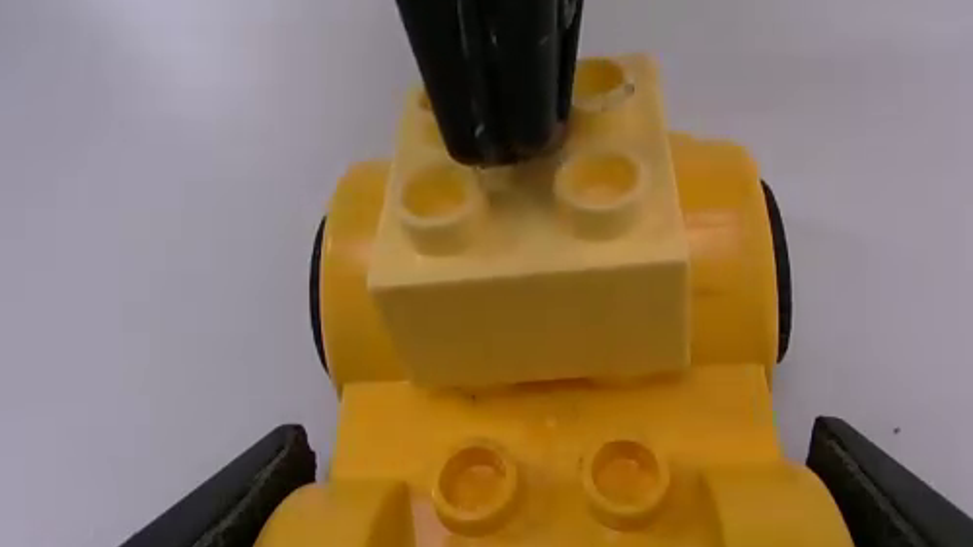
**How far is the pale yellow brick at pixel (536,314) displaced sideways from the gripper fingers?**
0.3 centimetres to the left.

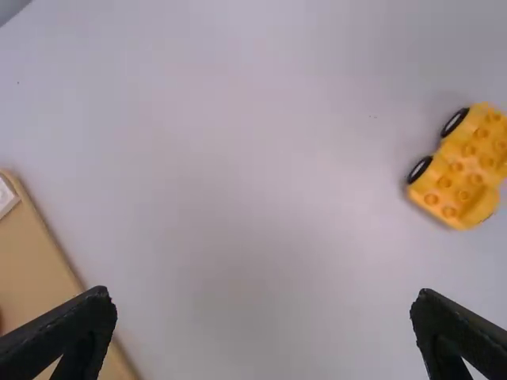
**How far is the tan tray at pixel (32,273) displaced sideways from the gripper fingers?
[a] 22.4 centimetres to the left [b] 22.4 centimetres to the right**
[a]

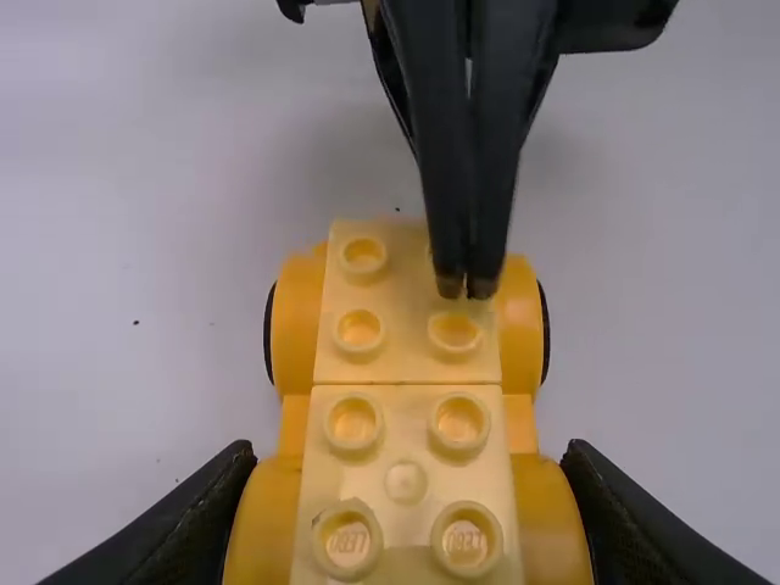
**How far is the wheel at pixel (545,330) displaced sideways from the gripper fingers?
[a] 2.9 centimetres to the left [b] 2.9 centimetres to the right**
[b]

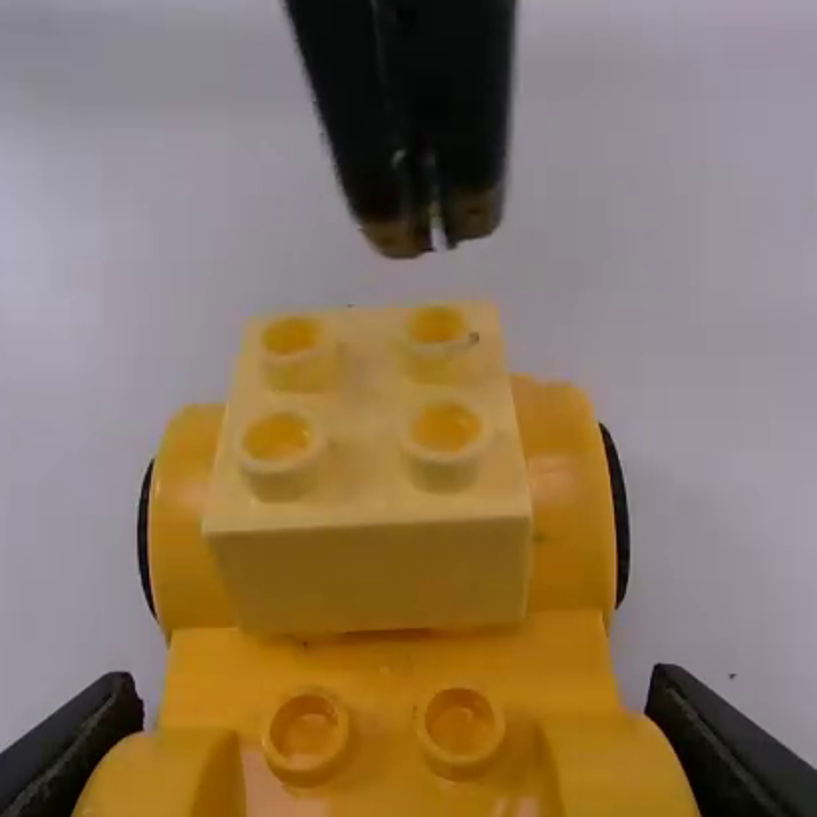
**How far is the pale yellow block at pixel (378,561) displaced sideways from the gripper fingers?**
0.2 centimetres to the left.

